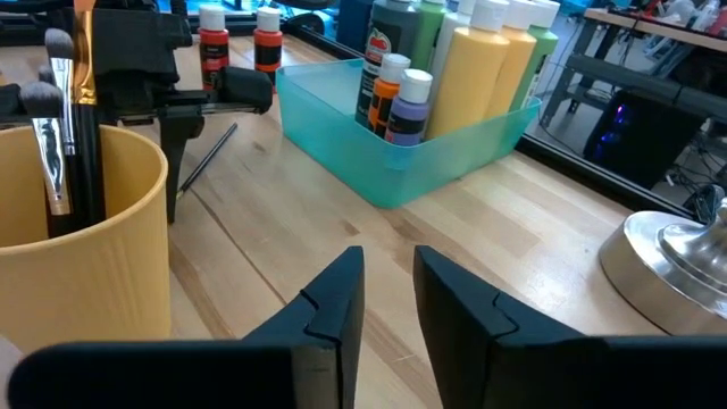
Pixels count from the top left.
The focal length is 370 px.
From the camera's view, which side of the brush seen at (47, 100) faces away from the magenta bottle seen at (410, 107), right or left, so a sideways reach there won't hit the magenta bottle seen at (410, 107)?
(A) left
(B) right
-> A
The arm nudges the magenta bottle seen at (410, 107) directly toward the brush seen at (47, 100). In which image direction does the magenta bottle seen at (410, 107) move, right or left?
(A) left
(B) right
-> A
